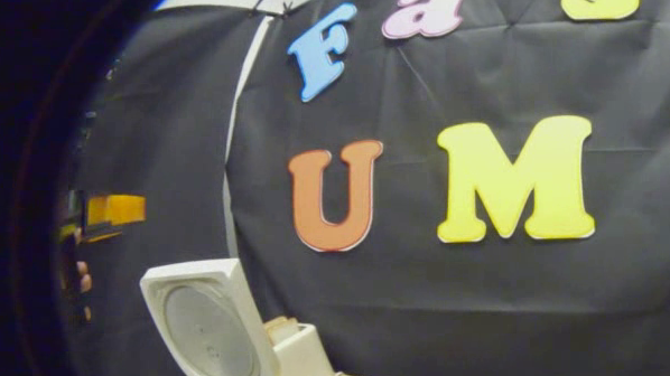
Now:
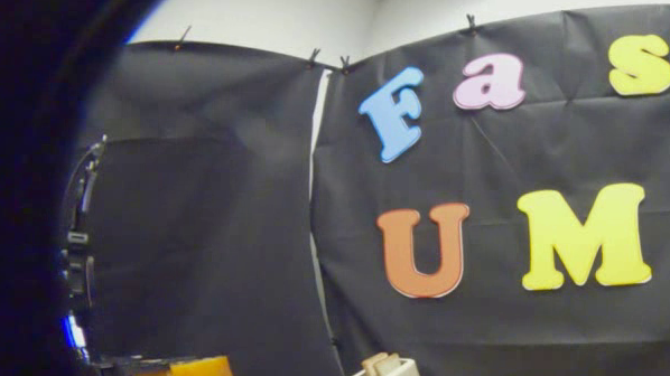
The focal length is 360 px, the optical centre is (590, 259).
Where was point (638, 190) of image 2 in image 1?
[583, 125]
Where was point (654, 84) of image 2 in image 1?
[615, 10]
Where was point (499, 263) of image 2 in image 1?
[413, 210]
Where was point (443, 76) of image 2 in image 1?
[377, 10]
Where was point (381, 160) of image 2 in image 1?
[301, 99]
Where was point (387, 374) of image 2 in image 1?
[281, 341]
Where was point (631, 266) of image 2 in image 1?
[569, 216]
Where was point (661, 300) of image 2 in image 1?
[607, 261]
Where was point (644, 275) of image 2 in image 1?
[586, 228]
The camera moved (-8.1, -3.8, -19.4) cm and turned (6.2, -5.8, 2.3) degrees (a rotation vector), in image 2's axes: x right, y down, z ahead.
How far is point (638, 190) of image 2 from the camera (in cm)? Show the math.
Match in image 1: (583, 125)
Lens distortion: too large to triangulate
Depth ≈ 97.7 cm
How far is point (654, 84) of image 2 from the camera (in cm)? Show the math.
Match in image 1: (615, 10)
Lens distortion: too large to triangulate
Depth ≈ 97.2 cm
